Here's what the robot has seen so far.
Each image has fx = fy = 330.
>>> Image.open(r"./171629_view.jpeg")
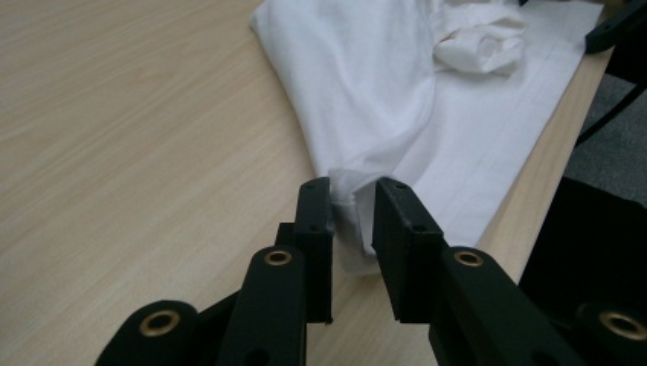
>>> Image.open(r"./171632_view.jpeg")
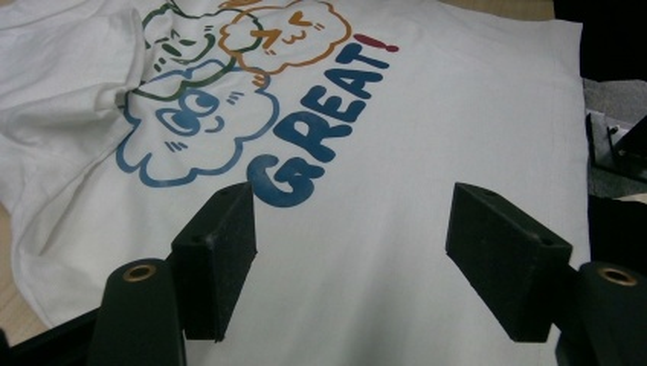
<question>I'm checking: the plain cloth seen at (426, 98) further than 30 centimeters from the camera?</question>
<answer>No</answer>
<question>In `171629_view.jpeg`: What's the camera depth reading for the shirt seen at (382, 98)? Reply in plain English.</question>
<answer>Roughly 19 centimeters.</answer>
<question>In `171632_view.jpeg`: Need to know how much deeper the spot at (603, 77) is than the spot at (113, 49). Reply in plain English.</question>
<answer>It's 98 centimeters farther away.</answer>
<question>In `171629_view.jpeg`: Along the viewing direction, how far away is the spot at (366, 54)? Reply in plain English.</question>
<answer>It's 20 centimeters away.</answer>
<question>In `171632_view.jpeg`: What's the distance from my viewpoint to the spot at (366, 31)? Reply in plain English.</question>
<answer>It's roughly 26 centimeters from the lens.</answer>
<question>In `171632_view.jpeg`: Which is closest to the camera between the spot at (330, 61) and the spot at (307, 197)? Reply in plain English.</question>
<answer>The spot at (307, 197) is closer to the camera.</answer>
